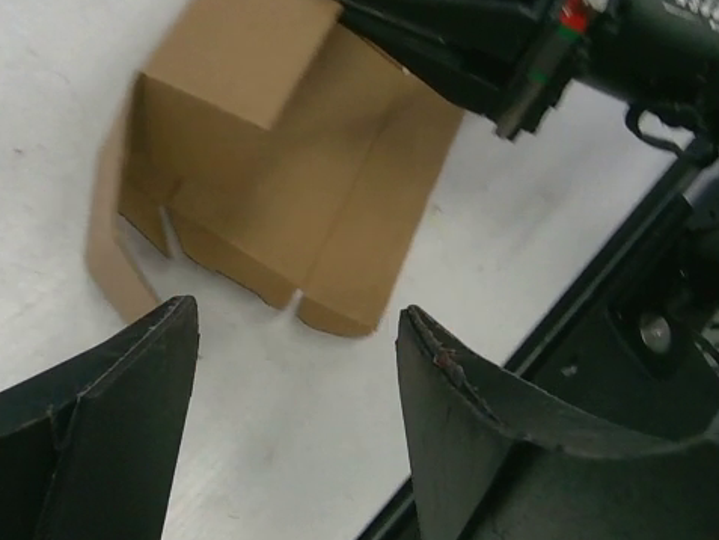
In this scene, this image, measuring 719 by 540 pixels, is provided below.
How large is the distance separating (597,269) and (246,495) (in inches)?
11.80

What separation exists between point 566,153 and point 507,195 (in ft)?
0.236

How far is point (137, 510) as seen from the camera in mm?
104

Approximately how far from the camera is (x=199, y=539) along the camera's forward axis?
294mm

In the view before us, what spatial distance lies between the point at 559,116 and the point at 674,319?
175 mm

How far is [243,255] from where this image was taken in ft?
1.072

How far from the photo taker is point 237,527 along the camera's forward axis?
0.995 ft

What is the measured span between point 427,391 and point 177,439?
6.1 centimetres

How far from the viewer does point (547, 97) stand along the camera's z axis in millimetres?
222

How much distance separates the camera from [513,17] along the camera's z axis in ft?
0.629

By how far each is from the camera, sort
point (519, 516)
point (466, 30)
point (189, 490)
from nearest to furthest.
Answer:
point (519, 516)
point (466, 30)
point (189, 490)

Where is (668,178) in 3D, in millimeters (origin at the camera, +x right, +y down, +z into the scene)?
(256, -76, 506)

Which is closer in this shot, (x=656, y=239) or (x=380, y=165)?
(x=380, y=165)

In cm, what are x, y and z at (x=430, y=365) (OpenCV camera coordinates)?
(1.2, 1.7, 10.6)

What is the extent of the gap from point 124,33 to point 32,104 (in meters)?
0.067

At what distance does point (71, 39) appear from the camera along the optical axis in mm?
306

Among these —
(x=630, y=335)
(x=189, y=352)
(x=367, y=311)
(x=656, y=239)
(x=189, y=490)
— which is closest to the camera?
(x=189, y=352)

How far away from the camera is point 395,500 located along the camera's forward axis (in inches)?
13.65

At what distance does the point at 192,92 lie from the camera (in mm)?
196

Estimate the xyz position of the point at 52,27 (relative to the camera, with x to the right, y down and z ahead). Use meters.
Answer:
(-0.166, -0.131, 0.302)

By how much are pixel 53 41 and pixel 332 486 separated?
0.937 ft

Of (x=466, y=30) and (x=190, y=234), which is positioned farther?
(x=190, y=234)

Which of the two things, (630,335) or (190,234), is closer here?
(190,234)
